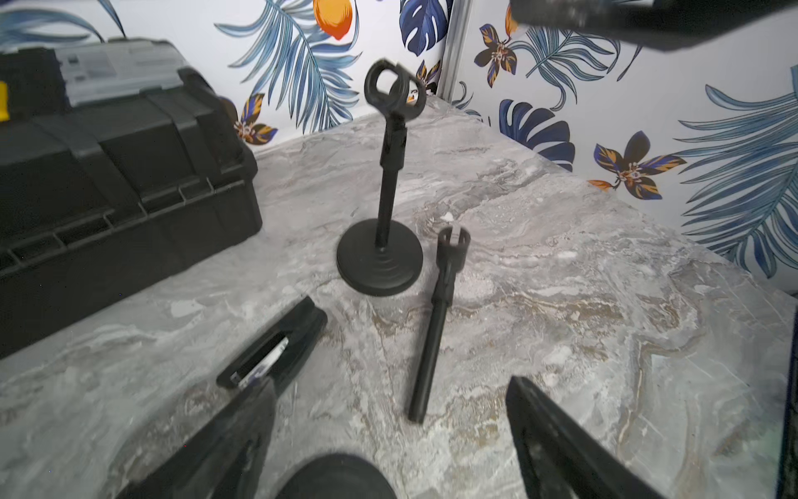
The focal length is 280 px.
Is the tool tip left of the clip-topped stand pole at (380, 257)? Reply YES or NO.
NO.
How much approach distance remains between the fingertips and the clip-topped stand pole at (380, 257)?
9.6 inches.
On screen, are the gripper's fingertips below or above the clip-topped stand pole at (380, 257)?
Below.
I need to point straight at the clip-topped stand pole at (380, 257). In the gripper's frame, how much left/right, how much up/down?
Left by 0.6 inches, down by 3.7 inches.
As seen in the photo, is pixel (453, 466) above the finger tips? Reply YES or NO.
NO.
